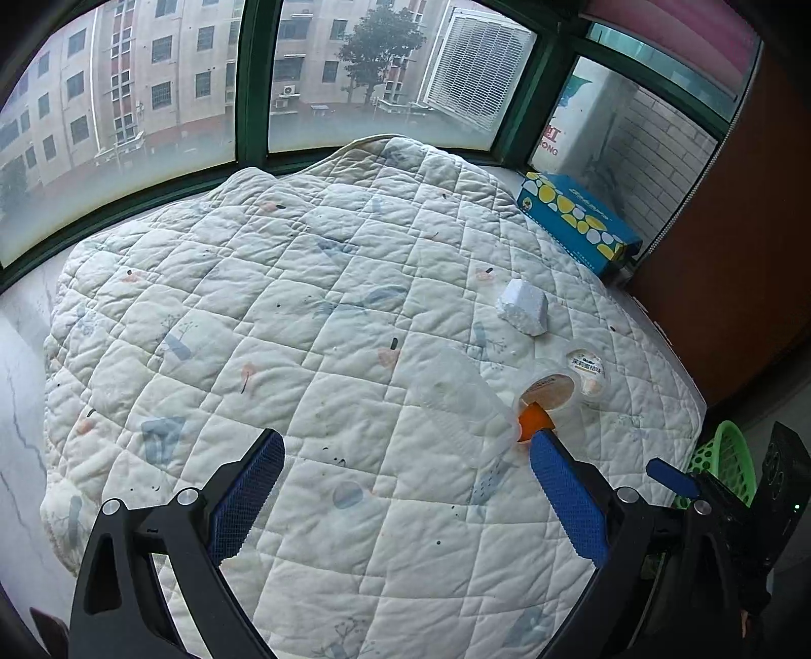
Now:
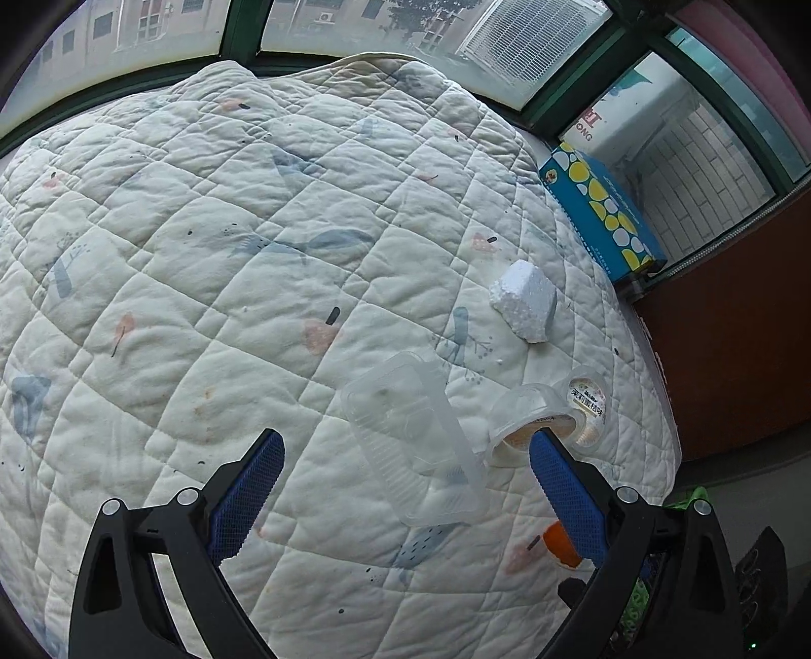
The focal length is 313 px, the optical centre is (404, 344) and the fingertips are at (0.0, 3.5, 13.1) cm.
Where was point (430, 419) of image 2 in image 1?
[474, 396]
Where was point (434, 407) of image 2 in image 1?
[474, 389]
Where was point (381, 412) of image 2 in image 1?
[439, 397]
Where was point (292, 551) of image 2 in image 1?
[397, 501]
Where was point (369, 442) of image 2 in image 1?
[435, 416]
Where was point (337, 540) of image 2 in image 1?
[427, 485]
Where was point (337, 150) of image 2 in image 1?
[361, 230]
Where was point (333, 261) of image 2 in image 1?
[384, 309]
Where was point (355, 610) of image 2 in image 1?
[448, 541]
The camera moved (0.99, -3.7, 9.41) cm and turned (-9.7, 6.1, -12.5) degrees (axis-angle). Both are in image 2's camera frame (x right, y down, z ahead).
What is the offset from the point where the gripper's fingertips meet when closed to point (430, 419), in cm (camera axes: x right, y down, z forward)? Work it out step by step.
Match in image 1: (474, 396)
Lens distortion: small
Without the rotation = (474, 396) rotated by (9.7, -6.1, 12.5) degrees = (432, 352)
Shift in y = 352 - 419 = -67 px
Pixels from centre = 352 - 344 = 8 px
Depth = (focal length * move down - pixels from centre * move ahead) / shift = (313 * (-3.7) - 8 * 9.41) / (-67) = (-1158.1 - 75.28) / (-67) = -1233.38 / (-67) = 18.4 cm
Right of the camera = (x - centre x) * depth / focal length = (430 - 404) * 18.4 / 313 = 1.5 cm
Down from the camera = (y - centre y) * depth / focal length = (419 - 344) * 18.4 / 313 = 4.4 cm
Offset = (right, down, depth) - fingertips = (1.5, 4.4, 18.4) - (0.0, 3.5, 13.1) = (1.5, 0.9, 5.3) cm
Between the fingers? no
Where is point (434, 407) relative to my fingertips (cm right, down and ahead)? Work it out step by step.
Match in image 1: (474, 389)
Lens distortion: small
Without the rotation = (474, 389) rotated by (9.7, -6.1, 12.5) degrees = (434, 346)
Shift in y = 346 - 407 = -61 px
Pixels from centre = 346 - 344 = 2 px
Depth = (focal length * move down - pixels from centre * move ahead) / shift = (313 * (-3.7) - 2 * 9.41) / (-61) = (-1158.1 - 18.82) / (-61) = -1176.92 / (-61) = 19.3 cm
Right of the camera = (x - centre x) * depth / focal length = (434 - 404) * 19.3 / 313 = 1.8 cm
Down from the camera = (y - centre y) * depth / focal length = (407 - 344) * 19.3 / 313 = 3.9 cm
Offset = (right, down, depth) - fingertips = (1.8, 3.9, 19.3) - (0.0, 3.5, 13.1) = (1.8, 0.4, 6.2) cm
Between the fingers? no
